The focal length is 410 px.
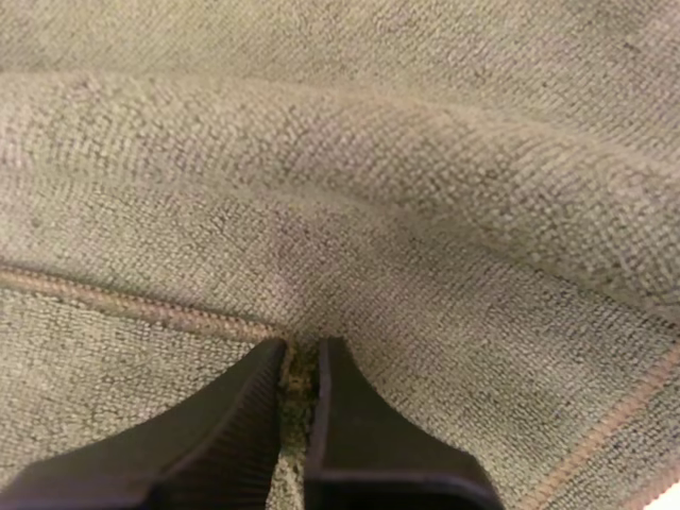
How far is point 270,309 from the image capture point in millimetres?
122

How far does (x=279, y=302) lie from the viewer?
0.121m

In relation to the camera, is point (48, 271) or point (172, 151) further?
point (48, 271)

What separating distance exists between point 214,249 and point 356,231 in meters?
0.043

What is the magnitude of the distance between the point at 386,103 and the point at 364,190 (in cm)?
1.9

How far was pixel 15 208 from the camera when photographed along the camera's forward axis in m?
0.126

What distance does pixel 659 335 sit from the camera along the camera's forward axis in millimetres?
114

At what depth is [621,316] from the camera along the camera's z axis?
0.376 feet

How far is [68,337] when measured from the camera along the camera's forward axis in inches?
4.94

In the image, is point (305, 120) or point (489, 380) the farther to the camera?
point (489, 380)

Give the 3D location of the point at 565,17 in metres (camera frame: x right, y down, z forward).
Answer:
(0.061, -0.066, 0.114)

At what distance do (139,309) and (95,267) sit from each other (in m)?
0.019

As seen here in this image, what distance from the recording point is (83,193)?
0.409 feet

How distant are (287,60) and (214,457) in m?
0.107

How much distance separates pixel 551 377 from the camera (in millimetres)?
117

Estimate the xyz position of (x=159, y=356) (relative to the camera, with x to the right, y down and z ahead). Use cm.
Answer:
(-5.7, 3.2, 12.5)

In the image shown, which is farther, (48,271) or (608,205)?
(48,271)

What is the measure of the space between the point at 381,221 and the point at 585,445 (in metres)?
0.086

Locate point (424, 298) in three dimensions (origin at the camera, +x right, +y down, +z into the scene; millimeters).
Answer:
(22, 13, 118)

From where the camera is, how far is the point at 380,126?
0.084 m

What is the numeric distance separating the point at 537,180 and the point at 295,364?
82 mm
